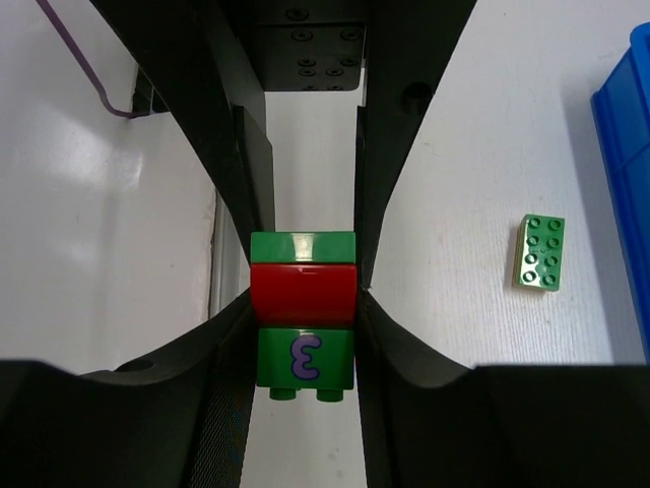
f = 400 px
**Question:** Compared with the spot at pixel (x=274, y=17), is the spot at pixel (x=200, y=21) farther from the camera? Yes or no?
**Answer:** No.

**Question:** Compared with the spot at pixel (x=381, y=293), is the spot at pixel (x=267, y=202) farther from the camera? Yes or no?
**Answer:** No.

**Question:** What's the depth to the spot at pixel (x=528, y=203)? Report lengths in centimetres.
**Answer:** 37.8

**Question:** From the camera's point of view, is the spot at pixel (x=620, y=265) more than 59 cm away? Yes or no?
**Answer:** No.

